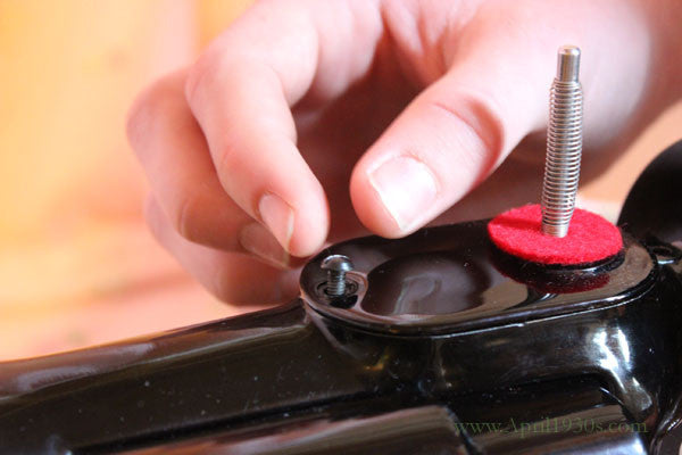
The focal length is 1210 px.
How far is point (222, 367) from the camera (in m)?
0.209
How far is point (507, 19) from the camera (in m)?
0.269
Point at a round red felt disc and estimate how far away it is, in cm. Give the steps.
Pixel: (554, 248)
Edge pixels: (488, 231), (622, 243)
Size in the image = sqrt((622 - 488)**2 + (243 - 231)**2) = 135 px
Physical size ~ 2.5 cm
Depth = focal length * physical size / size in the image = 1210 * 2.5 / 135 = 22.4 cm
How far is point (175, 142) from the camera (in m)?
0.306
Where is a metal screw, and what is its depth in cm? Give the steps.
Pixel: (563, 146)
Edge pixels: (556, 234), (570, 46)
Size in the image = sqrt((570 - 556)**2 + (234 - 46)**2) = 189 px
Physical size ~ 3.5 cm
Depth = focal length * physical size / size in the image = 1210 * 3.5 / 189 = 22.4 cm
